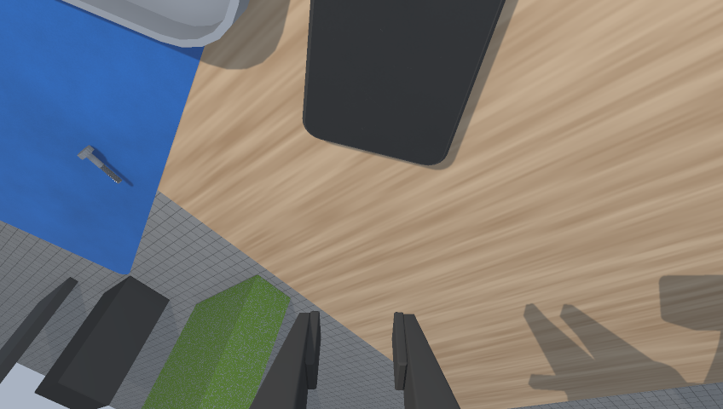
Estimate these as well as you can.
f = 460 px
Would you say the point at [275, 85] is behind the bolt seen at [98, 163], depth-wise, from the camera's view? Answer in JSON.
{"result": false}
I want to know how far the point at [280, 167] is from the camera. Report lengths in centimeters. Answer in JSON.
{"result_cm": 27.0}
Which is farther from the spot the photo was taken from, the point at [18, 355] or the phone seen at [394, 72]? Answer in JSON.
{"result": "point at [18, 355]"}
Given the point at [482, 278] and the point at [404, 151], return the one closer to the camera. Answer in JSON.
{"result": "point at [404, 151]"}
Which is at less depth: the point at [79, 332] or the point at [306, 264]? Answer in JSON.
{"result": "point at [306, 264]"}
